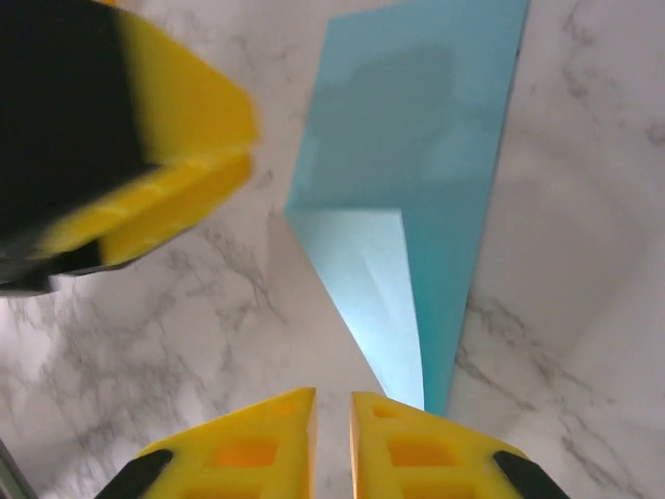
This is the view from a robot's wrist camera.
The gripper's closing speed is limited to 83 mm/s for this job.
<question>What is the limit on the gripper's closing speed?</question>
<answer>83 mm/s</answer>
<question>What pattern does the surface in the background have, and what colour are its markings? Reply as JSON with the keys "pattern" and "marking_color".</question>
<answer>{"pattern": "marble-like veins", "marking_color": "grey"}</answer>
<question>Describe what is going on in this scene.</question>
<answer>A light blue sheet with one corner folded over lies on a pale, veined surface. Two yellow gripper fingers are visible at the bottom edge, and another blurry yellow and black object reaches in from the upper left. Soft shadows fall across the sheet and the surface.</answer>
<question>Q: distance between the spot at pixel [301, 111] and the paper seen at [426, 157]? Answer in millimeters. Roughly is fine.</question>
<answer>77 millimeters</answer>
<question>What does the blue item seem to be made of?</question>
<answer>It seems to be made of paper.</answer>
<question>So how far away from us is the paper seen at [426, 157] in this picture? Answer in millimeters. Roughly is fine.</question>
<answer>172 millimeters</answer>
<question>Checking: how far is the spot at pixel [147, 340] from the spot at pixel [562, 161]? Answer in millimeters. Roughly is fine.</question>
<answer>249 millimeters</answer>
